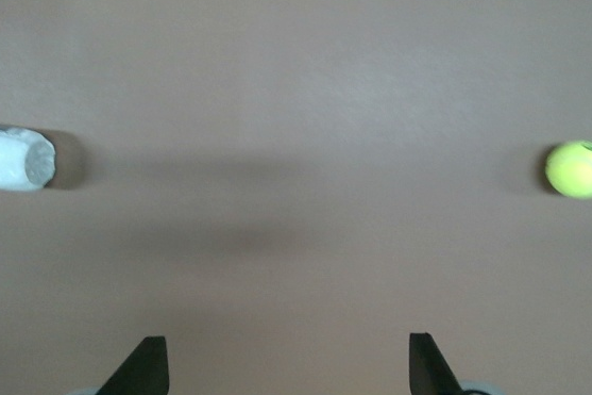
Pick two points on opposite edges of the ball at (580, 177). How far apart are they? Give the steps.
Real size ≈ 6.7 cm
Edges: (580, 141), (580, 198)
Size in the image = 198 - 141 = 57 px
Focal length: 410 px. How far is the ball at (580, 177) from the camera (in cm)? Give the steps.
Depth = focal length × real size / size in the image = 410 × 6.7 / 57 = 48.2 cm
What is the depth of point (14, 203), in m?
0.536
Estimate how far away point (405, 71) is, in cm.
50.6
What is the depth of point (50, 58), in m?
0.507
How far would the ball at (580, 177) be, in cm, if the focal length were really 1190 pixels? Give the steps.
Depth = focal length × real size / size in the image = 1190 × 6.7 / 57 = 139.9 cm
